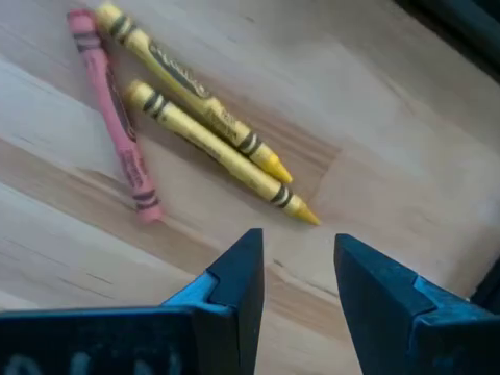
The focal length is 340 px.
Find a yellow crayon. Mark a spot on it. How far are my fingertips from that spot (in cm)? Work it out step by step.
Where the fingertips would meet: pixel (309, 245), depth ≈ 10.9 cm
Yellow crayon: pixel (146, 99), depth ≈ 12.7 cm
Ahead = object depth - fingertip depth = 12.7 - 10.9 = 1.8 cm
Right of the fingertips ≈ -6.0 cm
Down from the fingertips ≈ -5.2 cm
Total distance = sqrt(ahead^2 + right^2 + down^2) = sqrt(1.8^2 + (-6.0)^2 + (-5.2)^2) = 8.1 cm
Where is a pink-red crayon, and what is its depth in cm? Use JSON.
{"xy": [80, 17], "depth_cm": 12.0}
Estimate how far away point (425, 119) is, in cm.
14.8
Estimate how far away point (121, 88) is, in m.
0.129
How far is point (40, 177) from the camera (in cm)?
13.3
